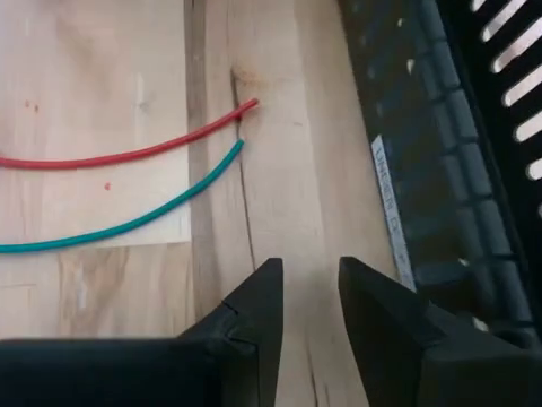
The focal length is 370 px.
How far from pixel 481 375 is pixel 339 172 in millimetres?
93

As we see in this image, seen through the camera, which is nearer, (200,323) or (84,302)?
(200,323)

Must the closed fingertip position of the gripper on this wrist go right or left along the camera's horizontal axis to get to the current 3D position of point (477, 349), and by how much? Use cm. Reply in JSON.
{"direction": "right", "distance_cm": 1.9}

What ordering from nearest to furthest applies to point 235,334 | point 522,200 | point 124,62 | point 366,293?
point 235,334 < point 366,293 < point 522,200 < point 124,62

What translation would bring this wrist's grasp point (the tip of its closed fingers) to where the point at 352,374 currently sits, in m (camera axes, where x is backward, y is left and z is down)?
(-0.003, -0.013, 0.034)

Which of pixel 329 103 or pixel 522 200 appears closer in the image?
pixel 522 200

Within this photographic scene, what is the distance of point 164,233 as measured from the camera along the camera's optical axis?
118mm

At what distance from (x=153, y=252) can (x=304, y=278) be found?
0.160ft

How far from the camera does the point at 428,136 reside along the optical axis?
10.4 cm

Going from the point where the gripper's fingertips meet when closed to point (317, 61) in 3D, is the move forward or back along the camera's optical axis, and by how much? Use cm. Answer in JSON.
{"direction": "forward", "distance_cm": 3.5}

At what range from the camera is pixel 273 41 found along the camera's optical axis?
14.4 cm

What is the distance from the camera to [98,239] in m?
0.114

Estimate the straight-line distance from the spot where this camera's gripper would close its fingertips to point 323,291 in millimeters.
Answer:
14

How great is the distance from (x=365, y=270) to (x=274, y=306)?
0.028m

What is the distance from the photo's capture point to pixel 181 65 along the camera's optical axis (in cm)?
13.6

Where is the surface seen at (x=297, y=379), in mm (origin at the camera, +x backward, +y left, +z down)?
(-109, -8, 53)

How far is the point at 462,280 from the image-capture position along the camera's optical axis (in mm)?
94

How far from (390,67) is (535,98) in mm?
43

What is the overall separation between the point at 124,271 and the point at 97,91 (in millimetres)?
65

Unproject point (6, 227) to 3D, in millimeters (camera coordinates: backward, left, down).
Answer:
(-112, 81, 7)

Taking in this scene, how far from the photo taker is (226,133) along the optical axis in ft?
0.427

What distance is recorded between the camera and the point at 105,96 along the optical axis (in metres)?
0.129

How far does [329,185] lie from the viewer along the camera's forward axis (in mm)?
129

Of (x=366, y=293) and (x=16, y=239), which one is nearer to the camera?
(x=366, y=293)

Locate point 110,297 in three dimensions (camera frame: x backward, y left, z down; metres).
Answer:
(-0.110, 0.048, 0.028)

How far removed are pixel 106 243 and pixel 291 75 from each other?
0.089 meters

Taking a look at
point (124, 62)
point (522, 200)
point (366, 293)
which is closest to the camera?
point (366, 293)
